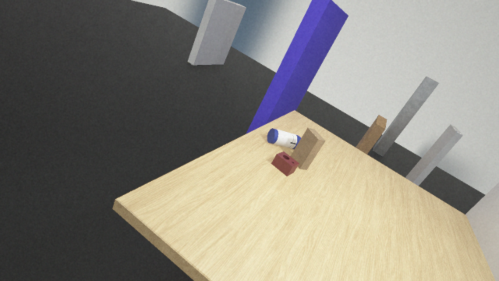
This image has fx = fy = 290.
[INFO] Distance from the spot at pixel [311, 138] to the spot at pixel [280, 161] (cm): 13.8 centimetres
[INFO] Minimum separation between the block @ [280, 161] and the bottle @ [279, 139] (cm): 8.6 centimetres
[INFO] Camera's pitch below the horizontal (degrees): 25°
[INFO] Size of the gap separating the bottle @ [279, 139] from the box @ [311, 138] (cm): 3.5 centimetres
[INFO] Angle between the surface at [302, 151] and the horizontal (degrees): 90°
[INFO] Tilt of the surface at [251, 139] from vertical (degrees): 90°
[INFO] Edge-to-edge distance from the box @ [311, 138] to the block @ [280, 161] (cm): 4.9 centimetres
